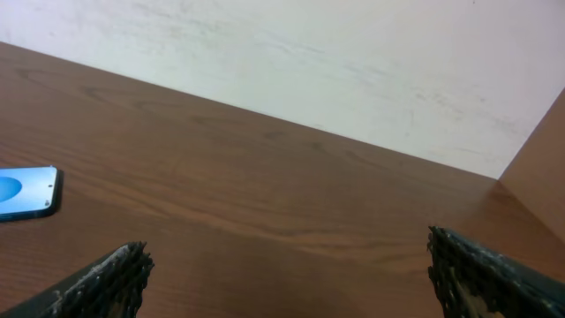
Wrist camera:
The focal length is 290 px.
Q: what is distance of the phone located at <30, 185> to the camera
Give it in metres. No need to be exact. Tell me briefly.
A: About 0.28 metres from the camera.
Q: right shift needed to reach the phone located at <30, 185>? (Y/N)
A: N
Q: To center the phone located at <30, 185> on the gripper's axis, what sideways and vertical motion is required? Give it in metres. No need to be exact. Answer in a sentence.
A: It's 0.25 metres to the left and 0.07 metres down in the gripper's frame.
